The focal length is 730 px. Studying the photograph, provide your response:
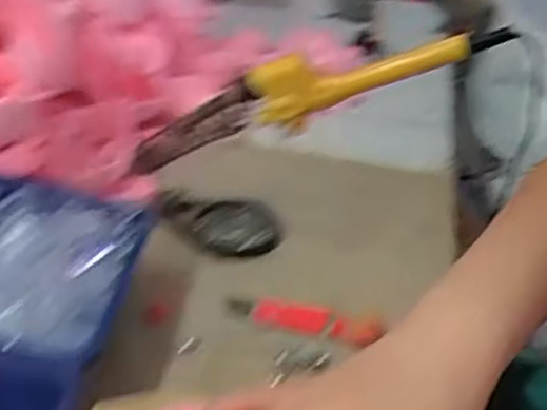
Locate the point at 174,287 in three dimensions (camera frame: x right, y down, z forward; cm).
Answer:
(-6.7, 5.6, 50.3)

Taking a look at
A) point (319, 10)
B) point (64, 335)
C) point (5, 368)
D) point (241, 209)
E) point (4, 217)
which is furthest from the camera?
point (319, 10)

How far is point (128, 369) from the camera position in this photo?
1.578 ft

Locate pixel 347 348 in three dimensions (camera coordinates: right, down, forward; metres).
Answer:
(0.047, 0.092, 0.467)

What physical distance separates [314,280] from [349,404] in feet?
0.721

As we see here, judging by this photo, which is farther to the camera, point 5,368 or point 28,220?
point 28,220

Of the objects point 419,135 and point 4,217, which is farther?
point 419,135

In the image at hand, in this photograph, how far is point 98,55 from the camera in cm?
65.3

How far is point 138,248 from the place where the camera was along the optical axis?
1.540 feet

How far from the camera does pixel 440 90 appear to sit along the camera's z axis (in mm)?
737

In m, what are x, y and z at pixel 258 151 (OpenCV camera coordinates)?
(-0.013, -0.049, 0.663)

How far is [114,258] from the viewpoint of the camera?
1.476 feet

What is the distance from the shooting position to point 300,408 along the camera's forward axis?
0.312 m

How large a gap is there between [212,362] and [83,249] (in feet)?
0.342

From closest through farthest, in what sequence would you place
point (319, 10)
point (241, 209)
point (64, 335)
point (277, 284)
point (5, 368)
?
1. point (5, 368)
2. point (64, 335)
3. point (277, 284)
4. point (241, 209)
5. point (319, 10)

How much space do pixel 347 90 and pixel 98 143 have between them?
251mm

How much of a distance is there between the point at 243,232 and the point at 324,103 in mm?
121

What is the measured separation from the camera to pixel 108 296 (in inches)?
16.74

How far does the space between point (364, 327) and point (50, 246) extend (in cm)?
20.4

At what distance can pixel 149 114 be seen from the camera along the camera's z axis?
2.201 ft

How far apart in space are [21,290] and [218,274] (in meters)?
0.139

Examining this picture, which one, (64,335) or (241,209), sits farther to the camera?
(241,209)

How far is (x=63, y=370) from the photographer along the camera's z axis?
0.377 meters
